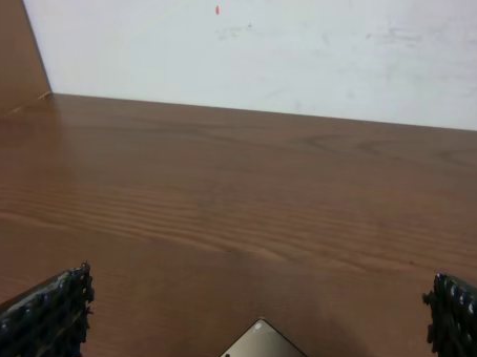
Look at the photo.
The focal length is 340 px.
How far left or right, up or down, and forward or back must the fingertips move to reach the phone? left: 0.2 inches, down: 5.7 inches and forward: 3.6 inches
